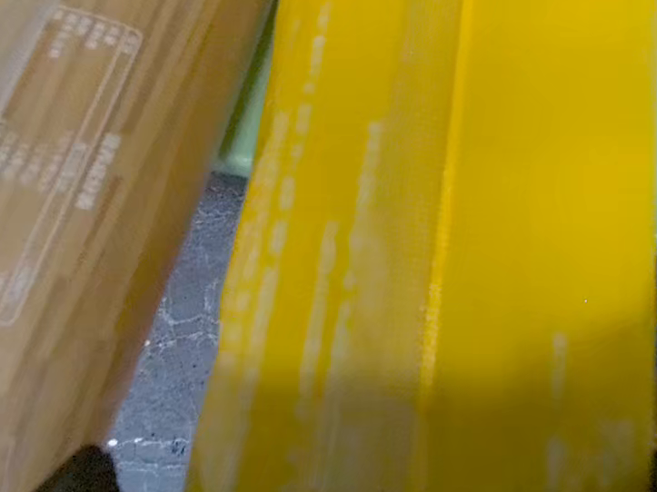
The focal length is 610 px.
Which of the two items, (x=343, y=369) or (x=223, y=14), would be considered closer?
(x=343, y=369)

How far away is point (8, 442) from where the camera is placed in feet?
0.353

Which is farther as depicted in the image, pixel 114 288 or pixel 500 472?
pixel 114 288

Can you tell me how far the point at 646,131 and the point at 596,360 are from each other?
0.040 m

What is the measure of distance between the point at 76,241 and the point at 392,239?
0.056 metres

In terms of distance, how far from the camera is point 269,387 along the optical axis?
0.089m

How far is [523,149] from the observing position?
9.8 cm

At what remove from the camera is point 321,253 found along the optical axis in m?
0.092

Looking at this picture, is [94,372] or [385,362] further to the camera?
[94,372]

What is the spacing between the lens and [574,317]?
0.094m

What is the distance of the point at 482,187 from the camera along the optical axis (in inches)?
3.76

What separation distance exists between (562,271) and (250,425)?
5.0 centimetres

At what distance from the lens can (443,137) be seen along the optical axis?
97 mm

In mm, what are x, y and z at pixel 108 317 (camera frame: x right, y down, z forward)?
(-38, 10, 114)

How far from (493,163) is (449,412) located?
36 mm

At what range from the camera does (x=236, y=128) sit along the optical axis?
0.433ft

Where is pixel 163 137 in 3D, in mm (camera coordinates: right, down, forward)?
(-31, -20, 117)
